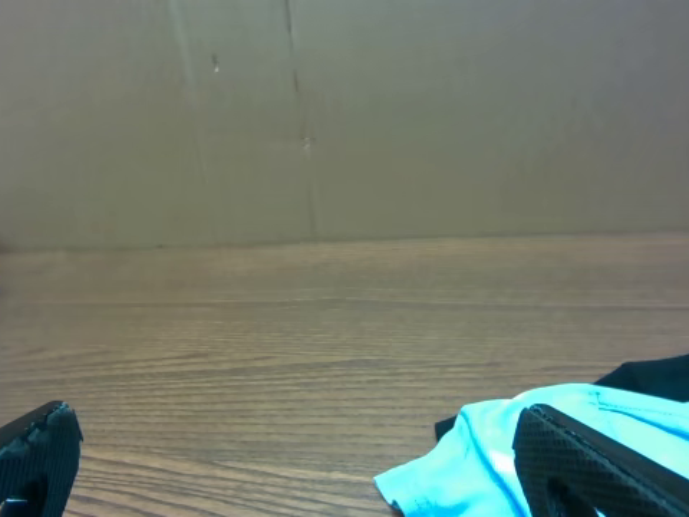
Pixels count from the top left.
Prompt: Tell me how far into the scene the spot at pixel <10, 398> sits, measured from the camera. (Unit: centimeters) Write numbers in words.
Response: forty centimetres

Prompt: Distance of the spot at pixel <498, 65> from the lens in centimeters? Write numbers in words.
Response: fifty-four centimetres

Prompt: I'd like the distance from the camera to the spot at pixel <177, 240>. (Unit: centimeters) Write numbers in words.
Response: sixty-nine centimetres

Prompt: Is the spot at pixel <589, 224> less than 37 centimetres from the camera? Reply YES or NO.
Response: NO

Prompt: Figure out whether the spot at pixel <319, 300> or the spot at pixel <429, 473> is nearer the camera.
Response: the spot at pixel <429, 473>

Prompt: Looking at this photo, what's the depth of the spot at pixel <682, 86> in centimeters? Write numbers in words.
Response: fifty-three centimetres

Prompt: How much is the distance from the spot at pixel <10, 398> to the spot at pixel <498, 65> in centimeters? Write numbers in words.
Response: sixty-one centimetres

